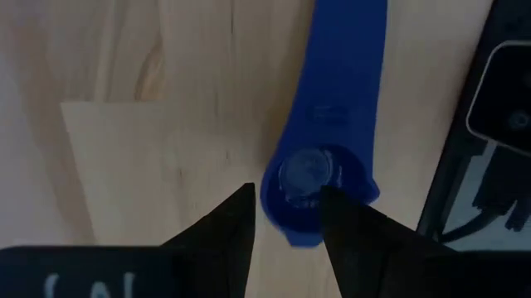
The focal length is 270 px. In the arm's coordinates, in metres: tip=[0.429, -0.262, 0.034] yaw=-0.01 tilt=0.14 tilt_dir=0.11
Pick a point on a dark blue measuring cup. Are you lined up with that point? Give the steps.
Dark blue measuring cup: pixel (340, 83)
Spot straight below the gripper: (281, 174)
Gap right in the picture: about 0.024 m
Gap up in the picture: about 0.044 m
Picture right, in the arm's axes = (cos(yaw), sin(yaw)) = (cos(-0.01), sin(-0.01)) = (1.000, -0.010)
Picture up, in the arm's axes = (-sin(yaw), cos(yaw)) = (0.010, 1.000)
Move = gap right * picture right + gap up * picture up = 0.024 * (1.000, -0.010) + 0.044 * (0.010, 1.000) = (0.024, 0.044) m
Target = tip + move = (0.429, -0.262) + (0.024, 0.044) = (0.453, -0.218) m
Distance to move = sqrt(0.024^2 + 0.044^2) = 0.050 m
Lined up (within 0.02 m)? 0.050 >= 0.02, so no
